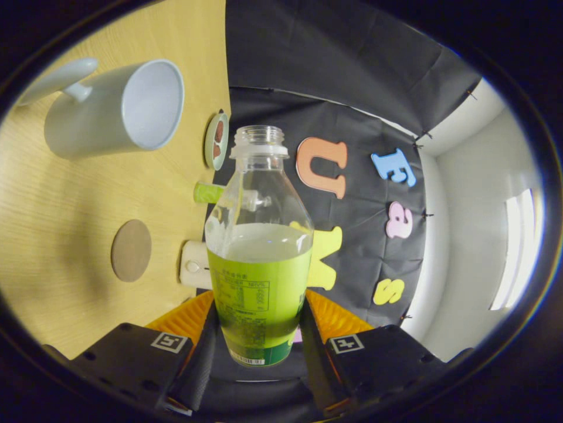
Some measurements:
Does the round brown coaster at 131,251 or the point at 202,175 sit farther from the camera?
The point at 202,175
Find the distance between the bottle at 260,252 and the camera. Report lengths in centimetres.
About 8.4cm
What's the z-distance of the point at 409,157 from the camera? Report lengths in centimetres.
About 108.2cm
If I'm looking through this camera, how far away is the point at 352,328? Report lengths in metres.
About 0.079m
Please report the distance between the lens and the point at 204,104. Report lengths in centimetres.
About 48.0cm
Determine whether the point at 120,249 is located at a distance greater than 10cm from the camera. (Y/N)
Y
